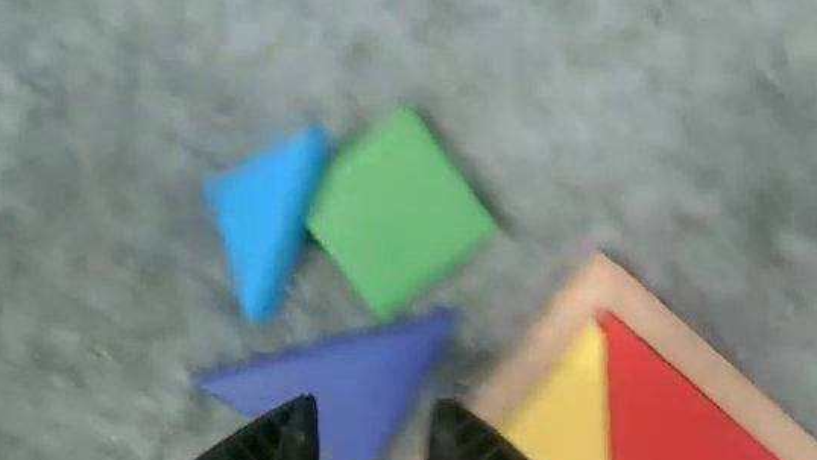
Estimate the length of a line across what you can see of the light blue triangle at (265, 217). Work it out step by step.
Real span ≈ 2.5 cm
Edges: (208, 201), (307, 230)
Apparent span = √((307 - 208)² + (230 - 201)²) = 103 px
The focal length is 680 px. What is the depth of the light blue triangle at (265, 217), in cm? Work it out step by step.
Depth = focal length · real span / apparent span = 680 · 2.5 / 103 = 16.5 cm
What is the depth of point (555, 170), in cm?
16.9
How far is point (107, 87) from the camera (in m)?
0.163
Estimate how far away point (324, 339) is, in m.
0.172
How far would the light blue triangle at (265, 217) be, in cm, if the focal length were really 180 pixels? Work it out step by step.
Depth = focal length · real span / apparent span = 180 · 2.5 / 103 = 4.4 cm
